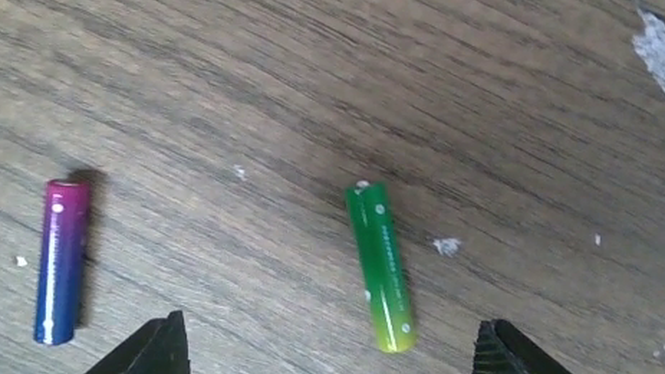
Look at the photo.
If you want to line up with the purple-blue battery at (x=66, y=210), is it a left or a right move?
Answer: Left
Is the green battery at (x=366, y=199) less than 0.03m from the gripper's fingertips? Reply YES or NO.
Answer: NO
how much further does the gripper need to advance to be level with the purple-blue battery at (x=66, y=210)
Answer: About 5.1cm
